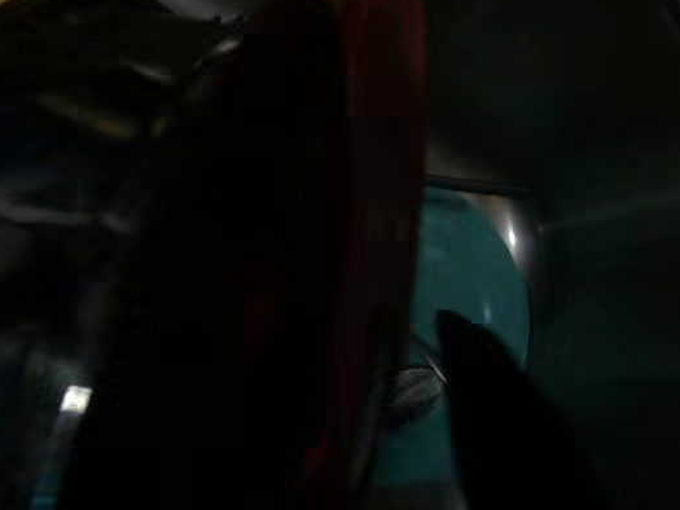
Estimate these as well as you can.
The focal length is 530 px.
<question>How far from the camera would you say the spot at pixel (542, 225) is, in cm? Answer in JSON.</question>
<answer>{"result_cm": 39.2}</answer>
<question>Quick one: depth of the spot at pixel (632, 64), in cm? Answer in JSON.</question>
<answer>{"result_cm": 28.8}</answer>
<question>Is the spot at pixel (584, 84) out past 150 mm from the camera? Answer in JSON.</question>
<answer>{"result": true}</answer>
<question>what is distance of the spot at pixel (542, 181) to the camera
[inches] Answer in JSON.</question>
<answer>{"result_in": 14.7}</answer>
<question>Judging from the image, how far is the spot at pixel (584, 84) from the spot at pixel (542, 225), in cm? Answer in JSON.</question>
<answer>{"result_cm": 11.5}</answer>
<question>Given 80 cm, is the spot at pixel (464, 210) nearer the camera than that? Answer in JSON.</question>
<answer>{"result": true}</answer>
